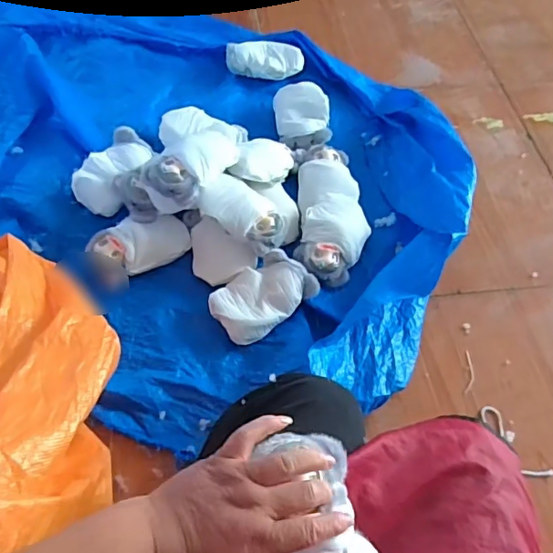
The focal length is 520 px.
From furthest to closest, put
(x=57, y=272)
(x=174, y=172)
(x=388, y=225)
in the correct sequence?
(x=388, y=225) → (x=174, y=172) → (x=57, y=272)

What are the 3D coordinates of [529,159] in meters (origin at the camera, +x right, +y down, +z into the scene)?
(0.570, -0.264, 1.169)

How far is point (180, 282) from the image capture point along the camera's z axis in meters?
0.958

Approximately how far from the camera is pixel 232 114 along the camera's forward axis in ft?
3.935

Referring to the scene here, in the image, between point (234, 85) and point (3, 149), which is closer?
point (3, 149)

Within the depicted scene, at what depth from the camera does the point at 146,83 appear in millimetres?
1225

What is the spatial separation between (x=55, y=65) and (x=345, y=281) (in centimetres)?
85.5

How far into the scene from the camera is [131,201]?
98.5cm

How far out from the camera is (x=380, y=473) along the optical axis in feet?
1.665

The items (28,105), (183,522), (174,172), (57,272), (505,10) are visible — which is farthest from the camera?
(505,10)

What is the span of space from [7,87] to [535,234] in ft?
3.969

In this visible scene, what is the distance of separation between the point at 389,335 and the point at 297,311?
16.3cm

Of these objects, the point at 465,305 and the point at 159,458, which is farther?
the point at 465,305

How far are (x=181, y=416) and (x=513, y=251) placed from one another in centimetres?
72.5

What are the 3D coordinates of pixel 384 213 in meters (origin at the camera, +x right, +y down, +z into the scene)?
(0.221, -0.128, 1.060)

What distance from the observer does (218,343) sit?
90.4 centimetres

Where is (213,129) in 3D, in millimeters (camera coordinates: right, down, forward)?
(-131, -310, 1092)

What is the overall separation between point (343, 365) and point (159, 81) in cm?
82.4

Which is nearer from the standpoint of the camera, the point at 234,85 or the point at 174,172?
the point at 174,172

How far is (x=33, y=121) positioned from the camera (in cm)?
112.5

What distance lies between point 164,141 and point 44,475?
0.735 metres

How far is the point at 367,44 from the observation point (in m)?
1.368

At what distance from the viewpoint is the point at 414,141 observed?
43.53 inches
